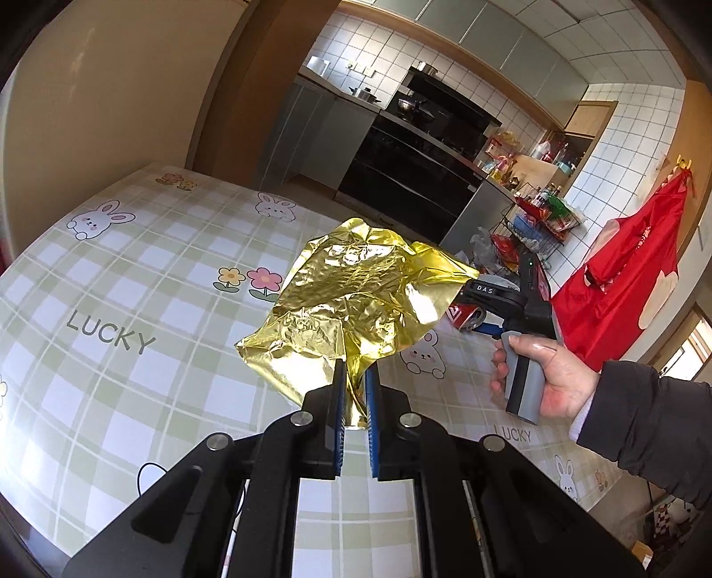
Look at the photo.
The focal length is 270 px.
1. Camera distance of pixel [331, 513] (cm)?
14.9 centimetres
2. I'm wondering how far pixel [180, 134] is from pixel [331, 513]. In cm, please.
69.3 centimetres
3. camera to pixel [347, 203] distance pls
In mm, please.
2027 millimetres
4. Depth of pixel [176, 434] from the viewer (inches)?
5.6 inches
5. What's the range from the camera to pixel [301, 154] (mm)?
1698 millimetres
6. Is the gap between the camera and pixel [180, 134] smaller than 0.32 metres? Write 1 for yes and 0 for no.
0
